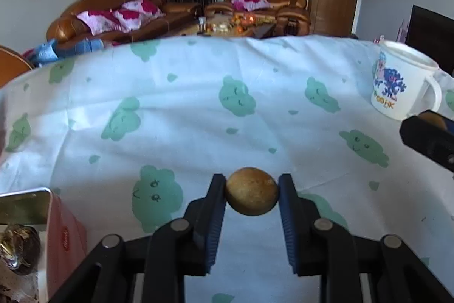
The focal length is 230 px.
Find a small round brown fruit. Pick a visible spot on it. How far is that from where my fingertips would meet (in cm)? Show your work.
Where the fingertips would meet: pixel (251, 183), depth ≈ 13.1 cm
Small round brown fruit: pixel (252, 196), depth ≈ 10.3 cm
Ahead = object depth − fingertip depth = 10.3 − 13.1 = -2.8 cm
Right of the fingertips ≈ 0.0 cm
Down from the fingertips ≈ -0.1 cm
Distance = √(ahead² + right² + down²) = √((-2.8)² + 0.0² + (-0.1)²) = 2.8 cm
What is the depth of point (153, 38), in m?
2.179
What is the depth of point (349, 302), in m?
0.043
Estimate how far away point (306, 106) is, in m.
0.301
